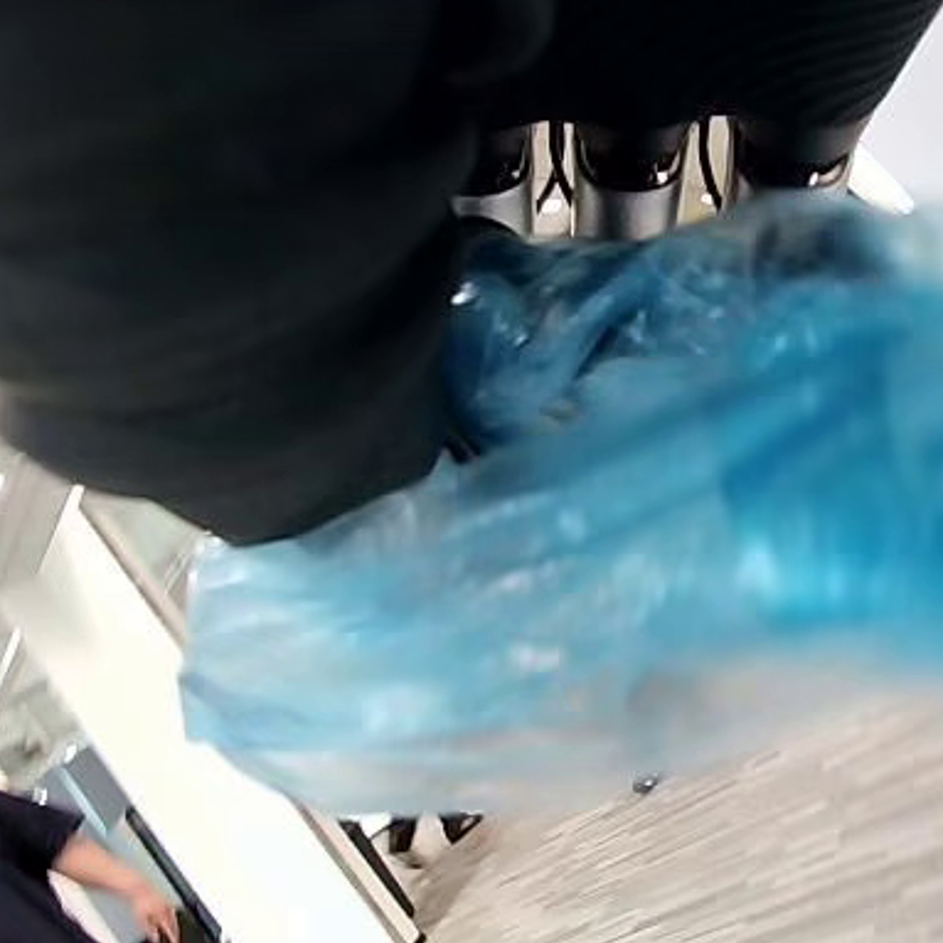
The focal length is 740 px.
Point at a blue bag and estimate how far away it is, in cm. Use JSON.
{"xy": [813, 449], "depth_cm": 8.0}
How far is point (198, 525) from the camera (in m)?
0.083
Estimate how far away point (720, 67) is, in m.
0.076
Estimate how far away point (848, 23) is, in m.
0.070
